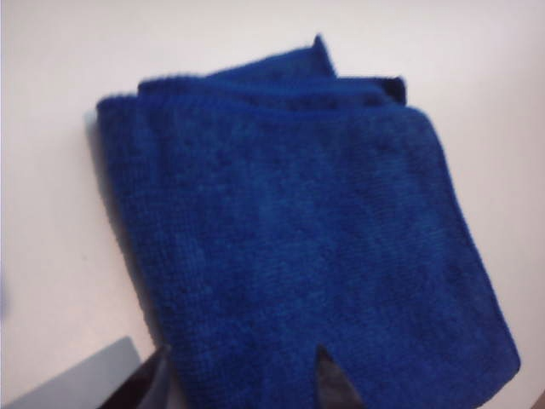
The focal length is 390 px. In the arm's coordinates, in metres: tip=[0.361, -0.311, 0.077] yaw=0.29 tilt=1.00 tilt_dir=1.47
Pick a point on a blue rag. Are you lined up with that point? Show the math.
Blue rag: at (298, 231)
Going straight down, the gripper lands at: (198, 360)
Offset right in the picture ≈ 0.034 m
Offset up in the picture ≈ 0.047 m
Picture right, in the arm's axes = (cos(yaw), sin(yaw)) = (cos(0.29), sin(0.29)) = (0.958, 0.286)
Picture up, in the arm's axes = (-sin(yaw), cos(yaw)) = (-0.286, 0.958)
Move = offset right × picture right + offset up × picture up = 0.034 × (0.958, 0.286) + 0.047 × (-0.286, 0.958) = (0.019, 0.055) m
Goal = tip + move = (0.361, -0.311) + (0.019, 0.055) = (0.380, -0.256) m
Distance to move = √(0.019² + 0.055²) = 0.058 m
Lined up (within 0.02 m)? 0.058 ≥ 0.02, so no
